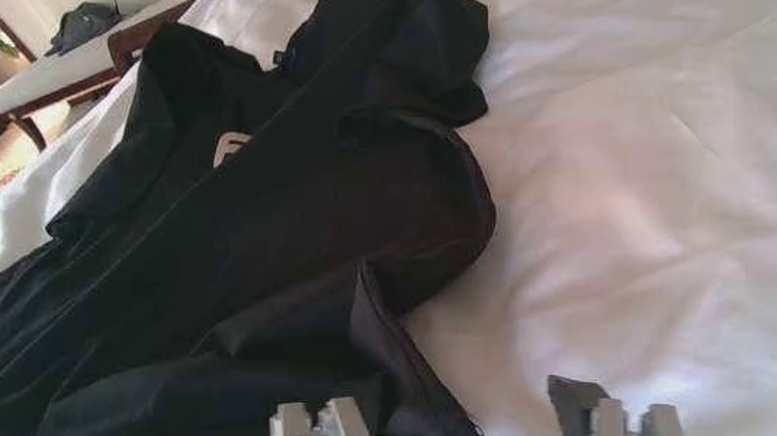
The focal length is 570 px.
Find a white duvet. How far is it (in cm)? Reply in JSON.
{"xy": [693, 141], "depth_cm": 30.0}
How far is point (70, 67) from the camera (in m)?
3.168
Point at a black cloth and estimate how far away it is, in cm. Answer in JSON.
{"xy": [89, 19], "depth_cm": 335.4}
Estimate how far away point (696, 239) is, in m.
0.259
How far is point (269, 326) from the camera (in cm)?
29.5
